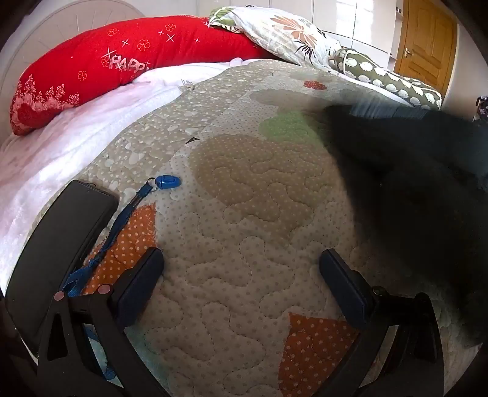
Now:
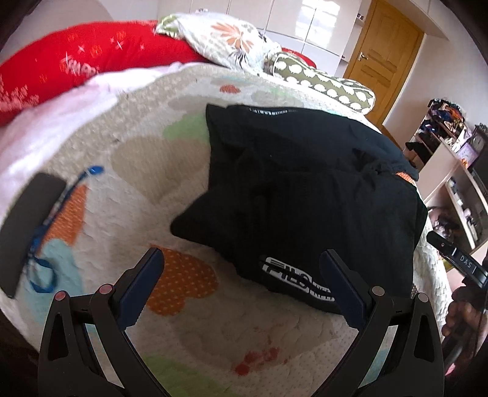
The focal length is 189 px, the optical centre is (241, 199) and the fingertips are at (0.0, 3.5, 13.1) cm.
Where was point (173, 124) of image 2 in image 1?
[268, 121]
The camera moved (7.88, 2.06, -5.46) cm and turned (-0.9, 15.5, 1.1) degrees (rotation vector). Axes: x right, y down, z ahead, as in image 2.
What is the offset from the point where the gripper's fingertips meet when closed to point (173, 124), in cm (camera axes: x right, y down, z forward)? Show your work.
Same point in image 1: (268, 121)
Lens distortion: too large to triangulate
Estimated depth ≈ 25.6 cm
Right of the camera ≈ -10.4 cm
Down from the camera ≈ -11.4 cm
From the fingertips = (right, down, depth) − fingertips = (-10.4, -11.4, 25.6) − (0.0, 3.5, 13.1) = (-10.4, -14.9, 12.5) cm
Would the fingertips close on that exact spot? no
